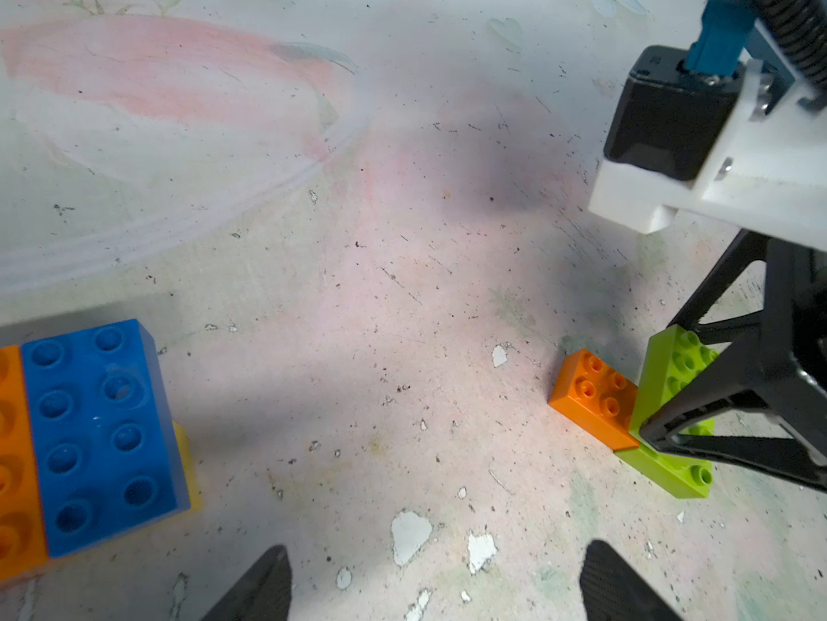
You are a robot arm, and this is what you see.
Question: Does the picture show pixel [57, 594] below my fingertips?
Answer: Yes.

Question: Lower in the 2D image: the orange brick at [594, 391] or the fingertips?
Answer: The fingertips.

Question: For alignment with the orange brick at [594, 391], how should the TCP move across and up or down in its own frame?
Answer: Right by 8.3 centimetres / down by 3.4 centimetres.

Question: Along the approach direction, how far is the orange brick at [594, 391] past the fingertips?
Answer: 10.7 centimetres.

